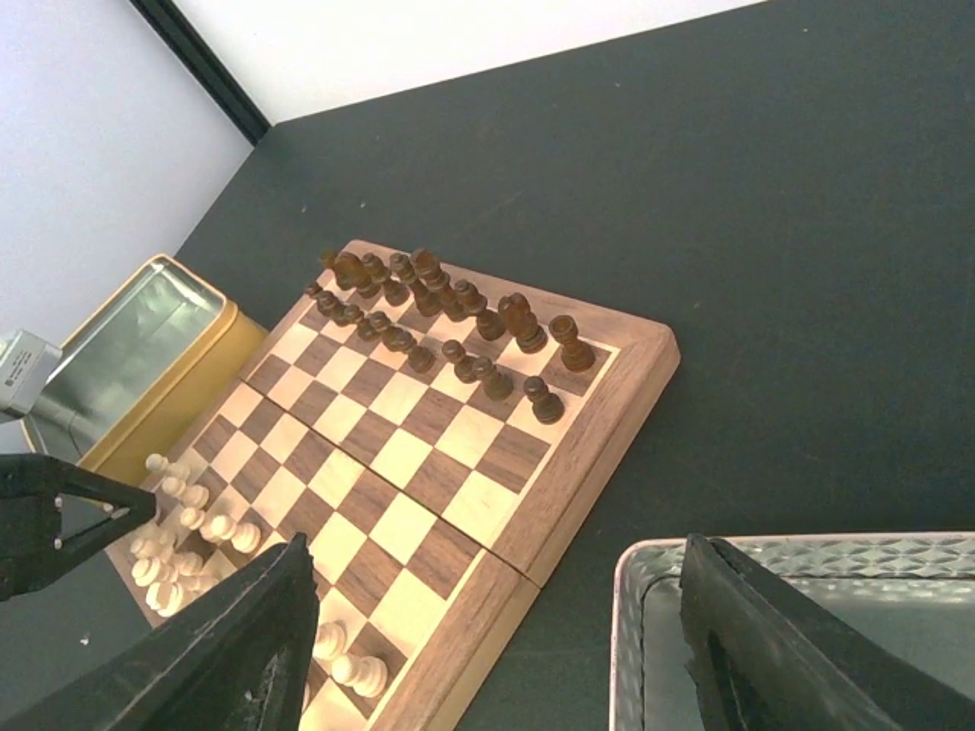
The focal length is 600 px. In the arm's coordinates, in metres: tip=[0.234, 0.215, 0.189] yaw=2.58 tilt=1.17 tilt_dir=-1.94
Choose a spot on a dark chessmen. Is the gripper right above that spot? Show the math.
Dark chessmen: at (442, 312)
Going straight down, the gripper lands at: (690, 728)
Error right in the picture: about -0.105 m
Error up in the picture: about 0.235 m
Picture right, in the arm's axes = (cos(yaw), sin(yaw)) = (cos(2.58), sin(2.58)) = (-0.846, 0.533)
Picture up, in the arm's axes = (-sin(yaw), cos(yaw)) = (-0.533, -0.846)
Move = error right * picture right + error up * picture up = -0.105 * (-0.846, 0.533) + 0.235 * (-0.533, -0.846) = (-0.036, -0.255) m
New position = tip + move = (0.234, 0.215) + (-0.036, -0.255) = (0.198, -0.040) m
Length of the move = sqrt((-0.036)^2 + (-0.255)^2) = 0.258 m
Lined up (within 0.02 m)? 0.258 >= 0.02, so no
